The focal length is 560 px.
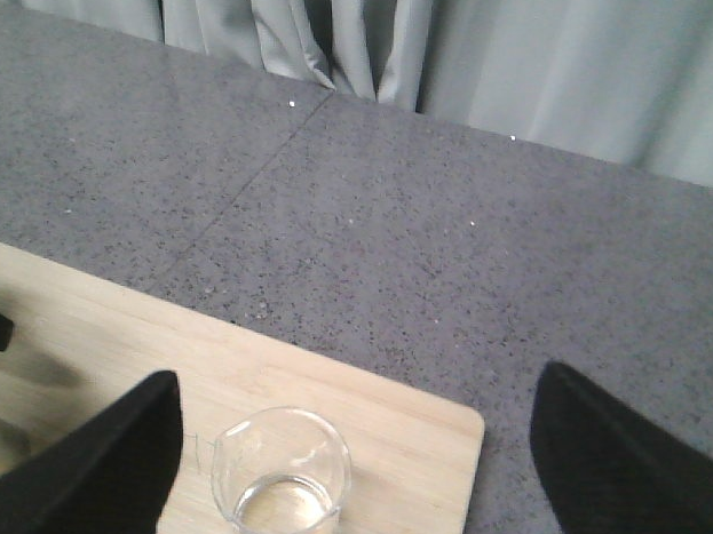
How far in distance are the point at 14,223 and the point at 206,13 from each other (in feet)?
0.961

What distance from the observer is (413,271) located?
1.277 feet

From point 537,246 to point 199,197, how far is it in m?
0.258

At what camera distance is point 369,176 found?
466 mm

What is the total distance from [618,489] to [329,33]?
21.18 inches

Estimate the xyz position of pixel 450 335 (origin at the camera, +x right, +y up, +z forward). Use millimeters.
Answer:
(59, -43, 351)

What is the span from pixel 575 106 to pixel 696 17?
10.9 cm

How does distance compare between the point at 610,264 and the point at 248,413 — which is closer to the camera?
the point at 248,413

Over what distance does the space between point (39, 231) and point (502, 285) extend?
318 millimetres

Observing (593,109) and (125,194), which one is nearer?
(125,194)

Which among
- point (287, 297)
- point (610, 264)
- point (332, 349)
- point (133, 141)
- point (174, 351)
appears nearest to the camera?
point (174, 351)

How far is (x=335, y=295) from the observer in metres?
0.367

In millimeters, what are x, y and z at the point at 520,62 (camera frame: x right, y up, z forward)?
(150, 188, 510)

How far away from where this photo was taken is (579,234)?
0.435 meters

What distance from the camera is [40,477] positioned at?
0.253ft

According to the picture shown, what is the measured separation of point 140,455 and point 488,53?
52.1cm

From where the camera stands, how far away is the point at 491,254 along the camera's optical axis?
40.9 centimetres

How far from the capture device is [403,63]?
20.39 inches

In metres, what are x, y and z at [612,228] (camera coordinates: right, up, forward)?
(0.204, 0.031, 0.444)

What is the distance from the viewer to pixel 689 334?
0.370 m

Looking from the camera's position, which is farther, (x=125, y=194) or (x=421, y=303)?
(x=125, y=194)

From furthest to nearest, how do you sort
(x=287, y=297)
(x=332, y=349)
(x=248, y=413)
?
(x=287, y=297), (x=332, y=349), (x=248, y=413)

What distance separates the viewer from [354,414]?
11.19 inches
